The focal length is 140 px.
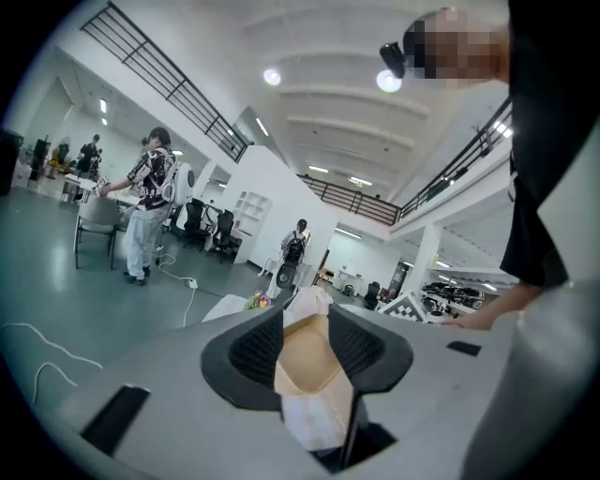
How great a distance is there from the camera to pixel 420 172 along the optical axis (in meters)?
3.809

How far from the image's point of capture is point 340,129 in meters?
4.550

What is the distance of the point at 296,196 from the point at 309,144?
3.939 m

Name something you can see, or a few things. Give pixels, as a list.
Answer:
- container (305, 360)

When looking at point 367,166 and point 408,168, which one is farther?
point 367,166

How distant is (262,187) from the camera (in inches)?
150.04

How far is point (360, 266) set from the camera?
503.8 cm

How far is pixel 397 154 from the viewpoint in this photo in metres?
4.340

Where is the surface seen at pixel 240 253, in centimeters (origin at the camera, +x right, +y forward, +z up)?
(-155.4, 340.5, -38.7)

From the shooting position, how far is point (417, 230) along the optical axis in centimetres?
259.4

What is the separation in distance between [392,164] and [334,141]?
2602 millimetres

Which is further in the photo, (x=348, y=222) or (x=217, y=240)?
(x=348, y=222)

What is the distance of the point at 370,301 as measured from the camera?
4493 mm

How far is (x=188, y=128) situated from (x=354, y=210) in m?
5.544

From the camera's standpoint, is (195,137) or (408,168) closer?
(195,137)

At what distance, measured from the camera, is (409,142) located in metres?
3.682

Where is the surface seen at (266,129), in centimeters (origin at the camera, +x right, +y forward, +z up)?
(-135.9, 460.4, 420.4)

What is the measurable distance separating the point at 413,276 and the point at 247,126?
693.8 centimetres
